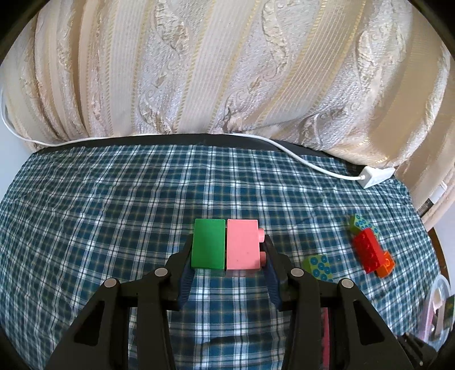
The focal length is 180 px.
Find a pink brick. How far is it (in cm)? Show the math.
Location: (245, 235)
Edge pixels: (226, 244), (258, 245)
Apparent span = sqrt((258 - 226)^2 + (245 - 244)^2) = 32 px
True span ≈ 1.9 cm
Distance = focal length * true span / apparent span = 180 * 1.9 / 32 = 10.7 cm
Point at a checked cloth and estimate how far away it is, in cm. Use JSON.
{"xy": [86, 216], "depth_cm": 19.4}
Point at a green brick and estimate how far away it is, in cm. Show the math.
Location: (209, 235)
Edge pixels: (192, 243), (225, 244)
Apparent span = sqrt((225 - 192)^2 + (244 - 243)^2) = 33 px
True span ≈ 1.9 cm
Distance = focal length * true span / apparent span = 180 * 1.9 / 33 = 10.4 cm
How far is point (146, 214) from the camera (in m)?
0.21
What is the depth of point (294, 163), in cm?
32.7
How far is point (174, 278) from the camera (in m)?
0.07
